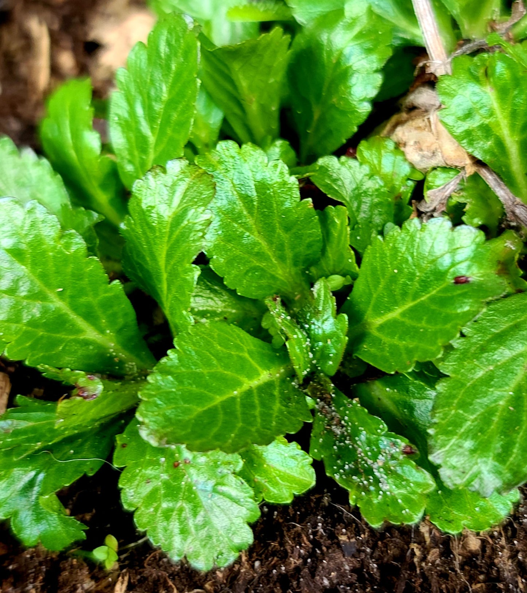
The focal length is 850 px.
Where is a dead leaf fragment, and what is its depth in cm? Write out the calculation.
Pixel: (426, 133)
Edges: (402, 100), (467, 173)
Apparent span = √((467 - 402)² + (173 - 100)²) = 98 px
Physical span ≈ 2.5 cm
Depth = focal length × physical span / apparent span = 850 × 2.5 / 98 = 21.7 cm
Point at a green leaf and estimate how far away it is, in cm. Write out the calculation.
Pixel: (167, 236)
Edges: (172, 161), (172, 332)
Apparent span = 332 - 161 = 171 px
Physical span ≈ 3.8 cm
Depth = focal length × physical span / apparent span = 850 × 3.8 / 171 = 18.9 cm
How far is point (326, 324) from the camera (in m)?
0.197
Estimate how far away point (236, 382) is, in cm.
18.7
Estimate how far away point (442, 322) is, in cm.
18.2
